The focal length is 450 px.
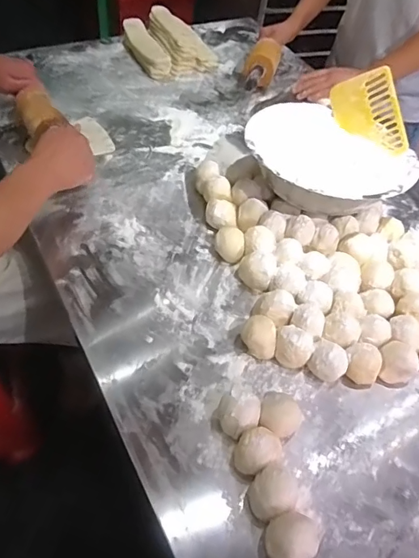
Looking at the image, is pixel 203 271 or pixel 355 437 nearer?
pixel 355 437

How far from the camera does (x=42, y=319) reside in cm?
93.7

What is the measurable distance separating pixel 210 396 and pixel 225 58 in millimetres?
941

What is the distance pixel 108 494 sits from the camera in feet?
3.892

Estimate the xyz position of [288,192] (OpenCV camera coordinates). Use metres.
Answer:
(0.130, -0.142, 0.750)

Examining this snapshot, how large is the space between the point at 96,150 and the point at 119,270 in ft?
0.988

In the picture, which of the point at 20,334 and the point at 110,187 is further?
the point at 20,334

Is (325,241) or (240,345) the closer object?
(240,345)

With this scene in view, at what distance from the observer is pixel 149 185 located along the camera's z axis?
2.759 feet

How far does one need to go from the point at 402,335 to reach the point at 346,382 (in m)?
0.102

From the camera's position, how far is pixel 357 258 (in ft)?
2.372

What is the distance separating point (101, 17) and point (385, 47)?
1.551 m

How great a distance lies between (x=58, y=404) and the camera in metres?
1.273

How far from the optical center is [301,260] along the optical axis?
704mm

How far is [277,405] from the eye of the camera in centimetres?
53.9

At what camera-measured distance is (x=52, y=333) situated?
0.977 meters

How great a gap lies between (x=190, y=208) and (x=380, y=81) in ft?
1.261

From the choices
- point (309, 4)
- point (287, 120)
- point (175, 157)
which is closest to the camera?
point (287, 120)

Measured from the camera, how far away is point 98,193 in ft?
2.635

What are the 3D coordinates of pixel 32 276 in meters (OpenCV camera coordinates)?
(-0.355, -0.005, 0.892)

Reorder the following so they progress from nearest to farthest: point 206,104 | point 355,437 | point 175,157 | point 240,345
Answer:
1. point 355,437
2. point 240,345
3. point 175,157
4. point 206,104

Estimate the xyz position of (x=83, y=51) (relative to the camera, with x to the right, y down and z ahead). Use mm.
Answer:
(-310, -558, 1124)

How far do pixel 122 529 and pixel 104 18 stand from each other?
2.109 m
